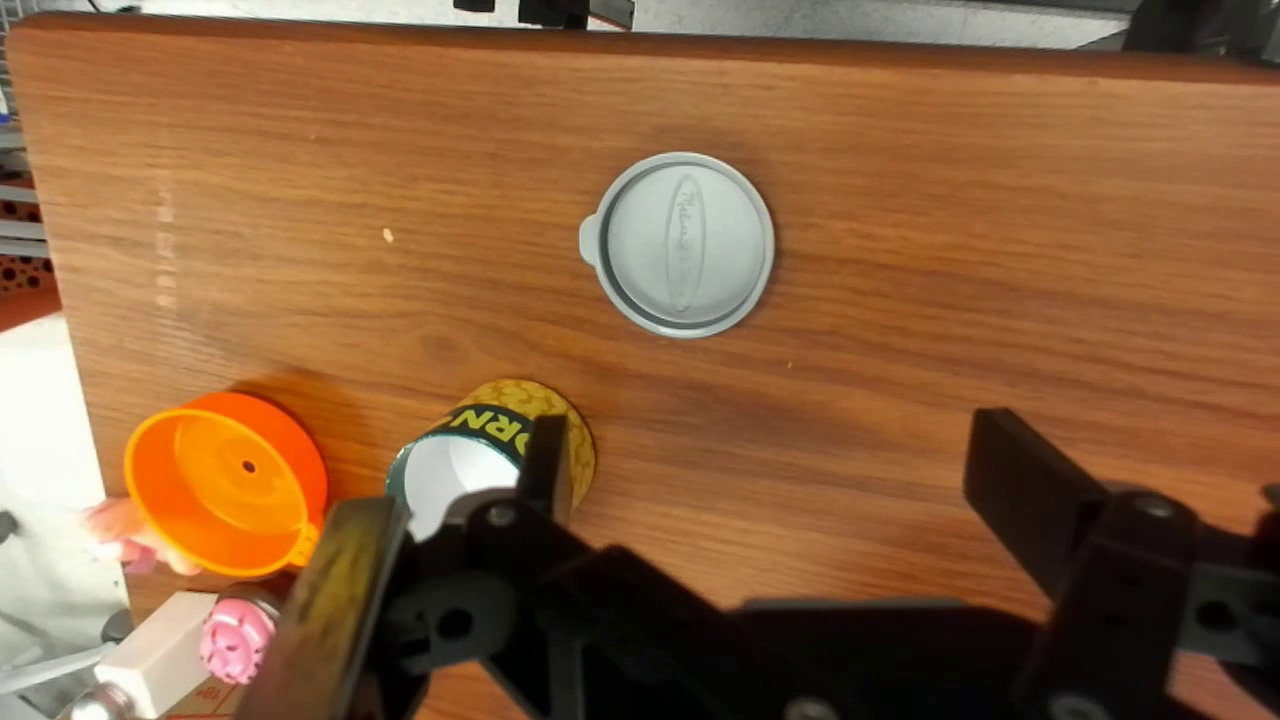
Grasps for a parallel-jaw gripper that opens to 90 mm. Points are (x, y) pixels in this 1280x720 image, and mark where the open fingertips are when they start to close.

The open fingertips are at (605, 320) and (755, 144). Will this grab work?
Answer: Yes

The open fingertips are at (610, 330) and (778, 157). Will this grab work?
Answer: Yes

